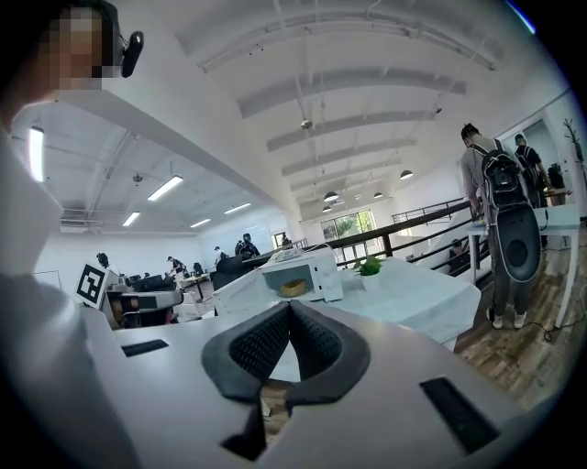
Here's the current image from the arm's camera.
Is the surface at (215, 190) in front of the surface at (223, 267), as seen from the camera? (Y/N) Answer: N
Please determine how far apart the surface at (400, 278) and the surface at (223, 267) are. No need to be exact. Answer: approx. 1.5 m
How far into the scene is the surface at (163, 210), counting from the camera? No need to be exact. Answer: approx. 4.5 m
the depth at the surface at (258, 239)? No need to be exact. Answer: approx. 5.8 m
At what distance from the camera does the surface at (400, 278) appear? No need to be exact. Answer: approx. 0.7 m
